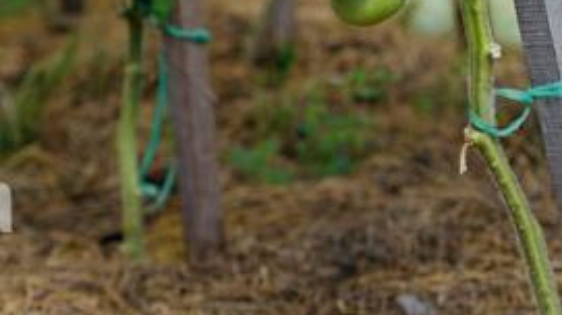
Edge to edge, the green plastic tie at [160, 119] spans 0.01 m.
As far as I can tell, the green plastic tie at [160, 119] is 1.47 m from the camera.
